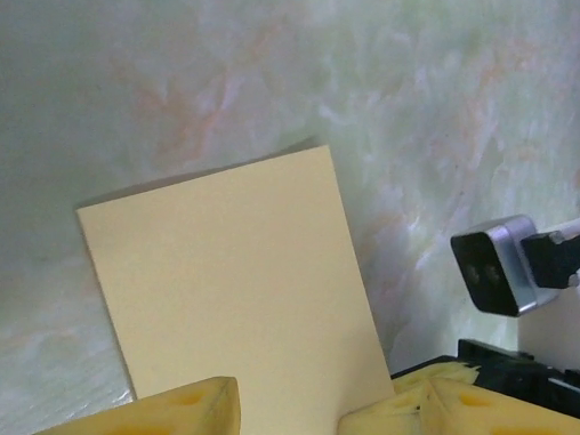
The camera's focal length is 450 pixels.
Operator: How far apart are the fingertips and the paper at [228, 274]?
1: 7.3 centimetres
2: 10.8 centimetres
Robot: 1
